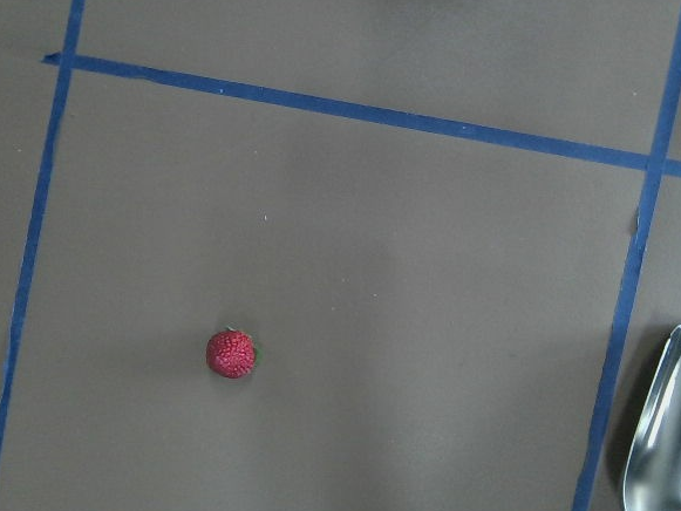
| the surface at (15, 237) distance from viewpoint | 38.4 centimetres |
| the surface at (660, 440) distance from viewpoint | 32.9 centimetres |
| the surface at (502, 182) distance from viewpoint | 34.9 centimetres |
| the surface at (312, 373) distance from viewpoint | 36.3 centimetres |
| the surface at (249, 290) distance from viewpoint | 36.7 centimetres |
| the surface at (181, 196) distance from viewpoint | 37.2 centimetres |
